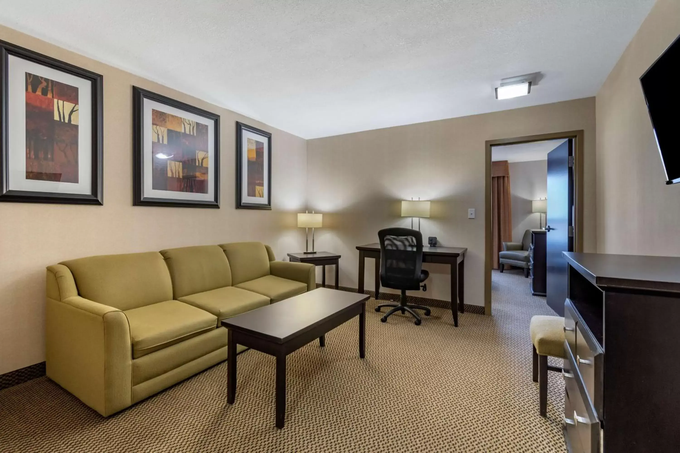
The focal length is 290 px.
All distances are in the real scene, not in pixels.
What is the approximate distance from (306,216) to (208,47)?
2.38 meters

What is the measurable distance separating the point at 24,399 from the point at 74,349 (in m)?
0.46

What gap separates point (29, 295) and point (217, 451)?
179cm

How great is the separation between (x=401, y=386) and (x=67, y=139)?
3.00 meters

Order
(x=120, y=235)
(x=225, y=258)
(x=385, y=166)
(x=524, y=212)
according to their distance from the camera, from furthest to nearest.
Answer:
(x=524, y=212) → (x=385, y=166) → (x=225, y=258) → (x=120, y=235)

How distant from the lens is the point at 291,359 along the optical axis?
2.38 metres

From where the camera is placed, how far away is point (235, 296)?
8.63 feet

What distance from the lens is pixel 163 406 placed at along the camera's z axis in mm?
1782

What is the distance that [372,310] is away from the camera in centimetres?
365

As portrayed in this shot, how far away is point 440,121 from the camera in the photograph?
378 cm

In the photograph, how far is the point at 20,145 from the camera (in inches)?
78.0

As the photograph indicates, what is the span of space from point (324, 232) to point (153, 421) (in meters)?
3.26

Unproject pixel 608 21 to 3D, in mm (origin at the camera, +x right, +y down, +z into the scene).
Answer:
(1710, -1303, 1874)

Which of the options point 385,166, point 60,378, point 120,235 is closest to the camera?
point 60,378

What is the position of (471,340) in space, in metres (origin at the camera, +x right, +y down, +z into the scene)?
(1.24, 1.08, 2.78)

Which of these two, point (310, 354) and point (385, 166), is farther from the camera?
point (385, 166)

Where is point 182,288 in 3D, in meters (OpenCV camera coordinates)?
(-1.40, 0.55, 2.63)

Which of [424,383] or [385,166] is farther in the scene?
[385,166]

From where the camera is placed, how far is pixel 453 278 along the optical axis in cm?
315

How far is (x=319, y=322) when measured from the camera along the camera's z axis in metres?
1.84

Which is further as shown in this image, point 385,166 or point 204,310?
point 385,166

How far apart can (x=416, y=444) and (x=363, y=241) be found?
2980 mm

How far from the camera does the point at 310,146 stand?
478 cm
